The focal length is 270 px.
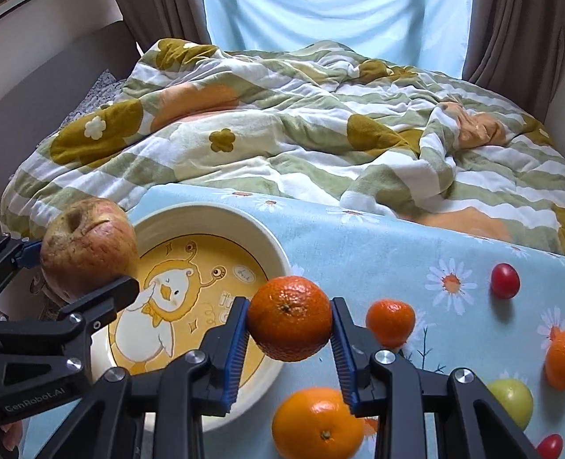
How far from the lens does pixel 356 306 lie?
0.691 feet

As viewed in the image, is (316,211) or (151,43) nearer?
(316,211)

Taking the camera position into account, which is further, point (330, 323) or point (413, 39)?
point (413, 39)

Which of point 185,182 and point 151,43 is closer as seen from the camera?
point 185,182

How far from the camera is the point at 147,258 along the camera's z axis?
251 mm

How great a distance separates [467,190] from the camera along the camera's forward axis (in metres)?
0.502

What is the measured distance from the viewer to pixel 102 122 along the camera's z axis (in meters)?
0.640

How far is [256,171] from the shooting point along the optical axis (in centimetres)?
57.3

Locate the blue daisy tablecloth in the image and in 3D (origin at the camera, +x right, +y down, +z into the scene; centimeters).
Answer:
(375, 246), at (8.6, 1.5, 24.2)

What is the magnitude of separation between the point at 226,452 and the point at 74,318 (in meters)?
0.148

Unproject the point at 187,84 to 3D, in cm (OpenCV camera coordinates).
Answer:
(-28.2, -43.0, 68.4)

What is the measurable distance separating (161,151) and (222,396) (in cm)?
66.5

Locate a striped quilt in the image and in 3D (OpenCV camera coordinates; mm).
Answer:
(308, 127), at (62, -243, 611)

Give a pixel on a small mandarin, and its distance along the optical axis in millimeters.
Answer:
(390, 323), 170 millimeters

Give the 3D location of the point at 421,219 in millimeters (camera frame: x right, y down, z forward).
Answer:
(250, -19, 444)

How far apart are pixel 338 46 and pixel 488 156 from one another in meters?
0.776

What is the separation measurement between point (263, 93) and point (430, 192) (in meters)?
0.558

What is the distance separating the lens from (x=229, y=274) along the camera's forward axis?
233mm

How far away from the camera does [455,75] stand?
1015mm

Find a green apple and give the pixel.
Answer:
[514,400]

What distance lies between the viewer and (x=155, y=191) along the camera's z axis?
12.86 inches
